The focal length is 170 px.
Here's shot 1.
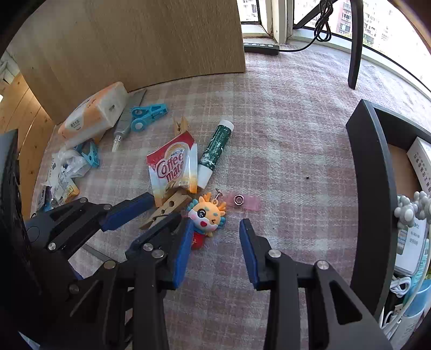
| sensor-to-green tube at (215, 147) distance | 14.8 centimetres |
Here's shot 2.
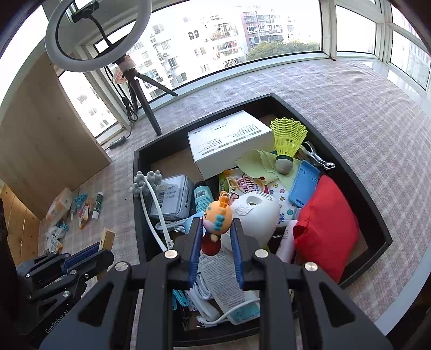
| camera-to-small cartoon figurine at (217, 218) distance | 10.4 centimetres |
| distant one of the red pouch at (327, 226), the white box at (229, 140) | the white box |
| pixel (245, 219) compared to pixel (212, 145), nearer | pixel (245, 219) |
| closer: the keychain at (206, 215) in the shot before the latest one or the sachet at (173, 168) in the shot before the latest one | the keychain |
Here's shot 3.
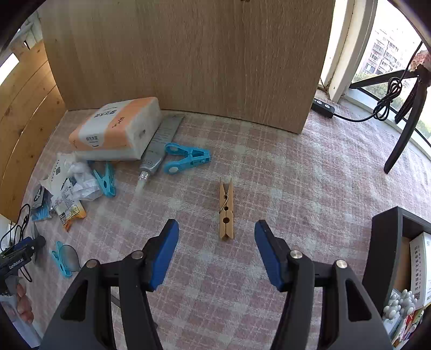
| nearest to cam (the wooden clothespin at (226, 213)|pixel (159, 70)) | the wooden clothespin at (226, 213) |
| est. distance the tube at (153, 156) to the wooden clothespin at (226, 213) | 10.3 centimetres |
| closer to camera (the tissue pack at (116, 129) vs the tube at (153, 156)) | the tissue pack |
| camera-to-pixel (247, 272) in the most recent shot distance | 13.4 centimetres |
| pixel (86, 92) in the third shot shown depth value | 22.8 centimetres |
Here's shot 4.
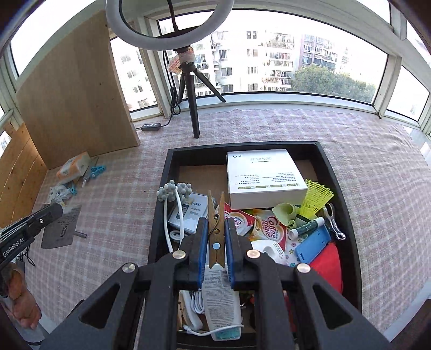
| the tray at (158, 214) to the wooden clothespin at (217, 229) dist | 16.3 centimetres |
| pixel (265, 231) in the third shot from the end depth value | 14.7 centimetres |
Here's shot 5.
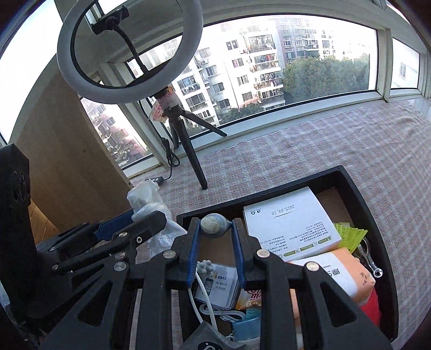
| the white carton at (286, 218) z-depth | 22.2 centimetres |
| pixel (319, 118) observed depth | 39.1 centimetres |
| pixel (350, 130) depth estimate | 32.7 centimetres |
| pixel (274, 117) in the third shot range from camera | 18.3 centimetres |
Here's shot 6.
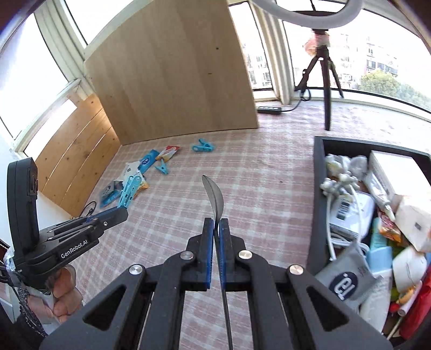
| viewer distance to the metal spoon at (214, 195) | 12.3 centimetres |
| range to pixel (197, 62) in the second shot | 43.7 centimetres |
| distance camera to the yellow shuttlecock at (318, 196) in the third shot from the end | 22.2 centimetres |
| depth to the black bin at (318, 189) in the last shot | 19.8 centimetres |
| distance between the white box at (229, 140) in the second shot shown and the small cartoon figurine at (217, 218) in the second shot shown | 15.5 centimetres |
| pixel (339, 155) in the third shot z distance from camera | 17.2 centimetres |
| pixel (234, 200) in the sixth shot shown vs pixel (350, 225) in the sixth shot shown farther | pixel (234, 200) in the sixth shot shown |
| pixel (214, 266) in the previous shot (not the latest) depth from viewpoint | 22.8 centimetres |
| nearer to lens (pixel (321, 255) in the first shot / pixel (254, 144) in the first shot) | pixel (321, 255) in the first shot |
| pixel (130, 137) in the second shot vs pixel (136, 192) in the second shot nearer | pixel (136, 192) in the second shot |
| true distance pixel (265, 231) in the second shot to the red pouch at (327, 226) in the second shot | 7.1 centimetres |
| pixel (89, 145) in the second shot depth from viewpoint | 34.7 centimetres |
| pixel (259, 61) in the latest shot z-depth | 37.5 centimetres |
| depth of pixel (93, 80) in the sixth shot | 41.3 centimetres |
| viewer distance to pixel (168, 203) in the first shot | 14.5 centimetres |
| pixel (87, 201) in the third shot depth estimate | 17.7 centimetres |
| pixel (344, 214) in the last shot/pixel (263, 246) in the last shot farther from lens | pixel (263, 246) in the last shot |
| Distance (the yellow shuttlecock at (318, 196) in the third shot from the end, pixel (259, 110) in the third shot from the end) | 32.4 centimetres |
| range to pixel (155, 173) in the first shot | 15.7 centimetres |
